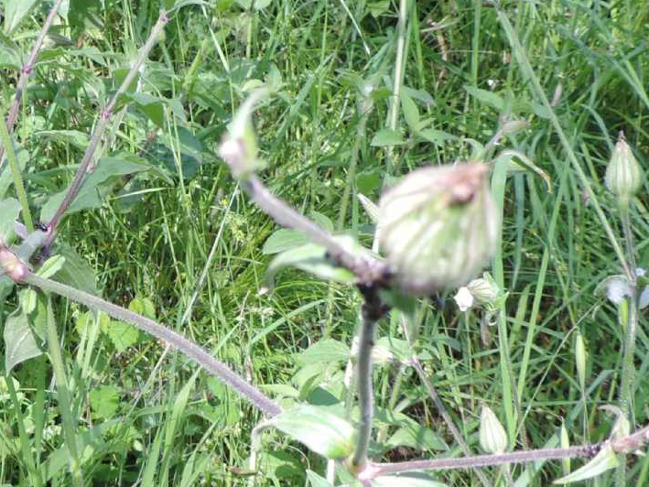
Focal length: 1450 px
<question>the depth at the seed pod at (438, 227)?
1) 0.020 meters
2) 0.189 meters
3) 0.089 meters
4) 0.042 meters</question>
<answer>2</answer>
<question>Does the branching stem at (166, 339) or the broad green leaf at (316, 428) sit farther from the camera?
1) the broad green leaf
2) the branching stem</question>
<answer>2</answer>
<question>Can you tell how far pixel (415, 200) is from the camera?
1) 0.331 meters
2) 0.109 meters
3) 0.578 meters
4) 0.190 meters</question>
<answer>4</answer>
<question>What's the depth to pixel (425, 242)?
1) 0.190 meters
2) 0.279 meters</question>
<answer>1</answer>
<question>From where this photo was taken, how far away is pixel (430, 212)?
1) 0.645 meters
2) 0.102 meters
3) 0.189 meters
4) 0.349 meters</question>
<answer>3</answer>
